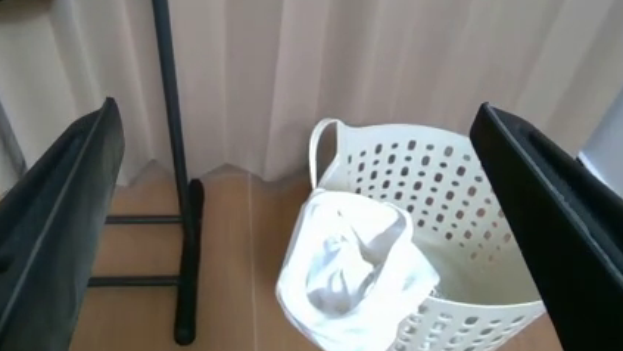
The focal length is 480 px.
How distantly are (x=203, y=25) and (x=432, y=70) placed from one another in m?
0.499

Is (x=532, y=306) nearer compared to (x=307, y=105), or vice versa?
(x=532, y=306)

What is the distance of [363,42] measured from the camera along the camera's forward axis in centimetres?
95.3

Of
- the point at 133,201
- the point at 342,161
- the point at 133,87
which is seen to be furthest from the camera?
the point at 133,201

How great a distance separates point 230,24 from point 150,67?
0.628 feet

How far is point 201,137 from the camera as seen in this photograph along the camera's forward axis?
1111 mm

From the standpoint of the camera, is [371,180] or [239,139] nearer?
[371,180]

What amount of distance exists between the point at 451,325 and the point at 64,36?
84.0 cm

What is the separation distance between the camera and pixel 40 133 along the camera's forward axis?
3.282 feet

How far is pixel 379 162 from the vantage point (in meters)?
0.968

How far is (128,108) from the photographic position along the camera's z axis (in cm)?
102.9

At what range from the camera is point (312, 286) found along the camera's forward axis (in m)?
0.698

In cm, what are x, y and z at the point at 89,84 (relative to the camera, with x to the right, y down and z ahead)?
(-44.7, -18.2, 92.0)

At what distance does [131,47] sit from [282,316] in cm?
62.8

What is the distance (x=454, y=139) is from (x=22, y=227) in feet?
2.995

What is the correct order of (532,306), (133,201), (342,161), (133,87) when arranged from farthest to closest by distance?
(133,201) > (133,87) > (342,161) > (532,306)

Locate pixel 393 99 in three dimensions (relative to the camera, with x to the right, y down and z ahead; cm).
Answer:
(18.6, -17.4, 111.5)

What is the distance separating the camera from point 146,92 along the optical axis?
103.9 cm

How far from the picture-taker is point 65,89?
0.983 meters

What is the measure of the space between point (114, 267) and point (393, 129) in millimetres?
654

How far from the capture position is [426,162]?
0.991 metres

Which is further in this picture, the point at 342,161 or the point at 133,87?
the point at 133,87

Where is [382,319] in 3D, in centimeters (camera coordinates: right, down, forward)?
(8.7, 18.1, 63.3)
